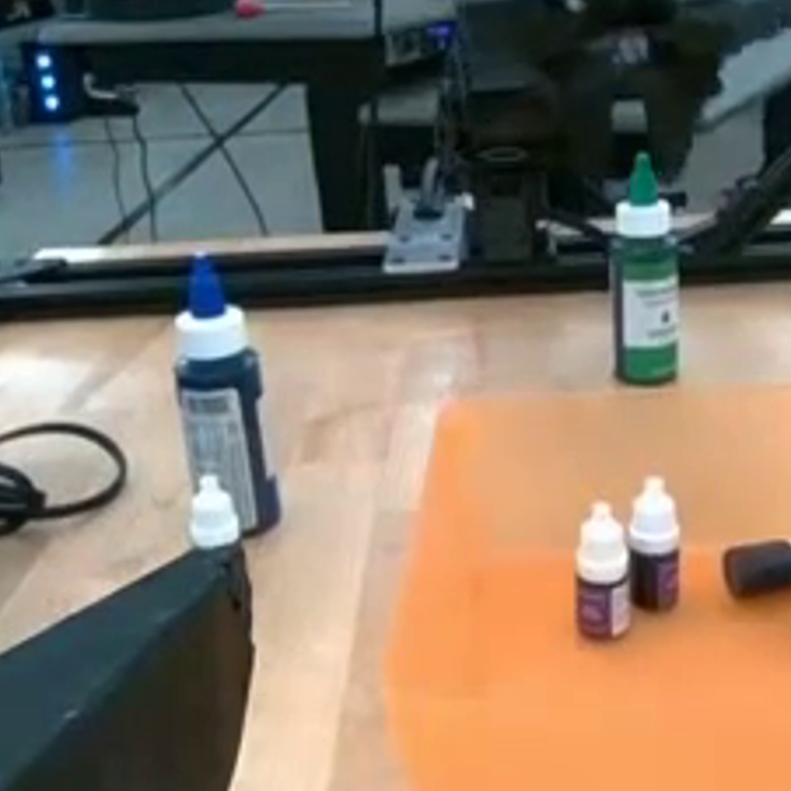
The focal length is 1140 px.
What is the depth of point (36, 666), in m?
0.08
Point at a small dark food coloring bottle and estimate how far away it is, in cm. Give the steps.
Pixel: (656, 537)
Opposite edges: (652, 477), (652, 610)
Size in pixels = 610 − 477 = 133 px
Real size ≈ 4.9 cm
Depth = focal length × real size / size in pixels = 1140 × 4.9 / 133 = 42.0 cm
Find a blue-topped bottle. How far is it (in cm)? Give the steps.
Pixel: (222, 372)
Opposite edges: (201, 256), (238, 520)
Size in pixels = √((238 − 201)² + (520 − 256)²) = 267 px
Real size ≈ 11.1 cm
Depth = focal length × real size / size in pixels = 1140 × 11.1 / 267 = 47.4 cm
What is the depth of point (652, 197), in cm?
54.4
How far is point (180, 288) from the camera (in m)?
0.75
